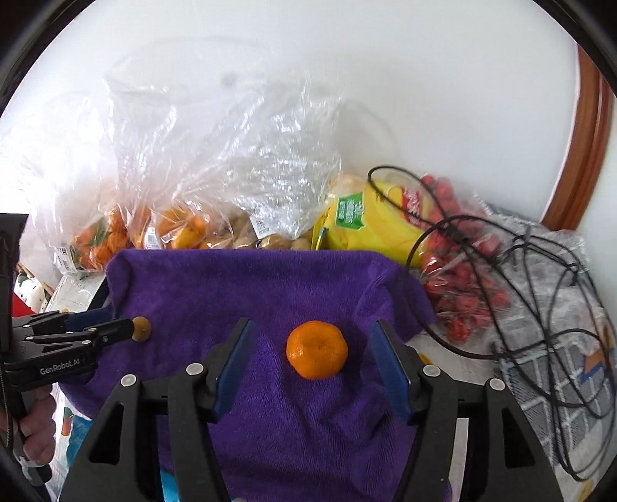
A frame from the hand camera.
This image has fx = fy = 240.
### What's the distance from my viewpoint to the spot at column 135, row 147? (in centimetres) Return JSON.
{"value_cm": 17.9}

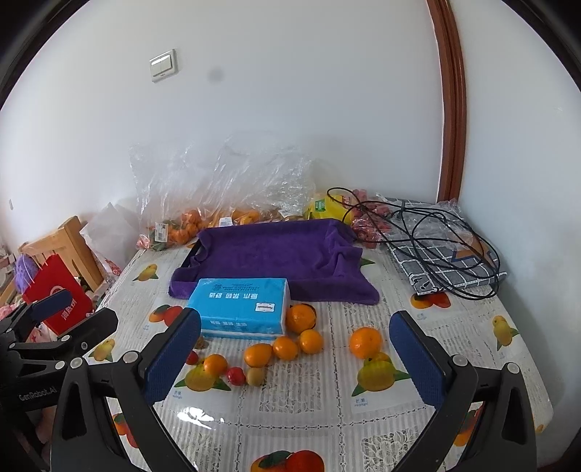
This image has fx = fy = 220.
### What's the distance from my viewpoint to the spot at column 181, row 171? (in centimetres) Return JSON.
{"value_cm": 54.4}

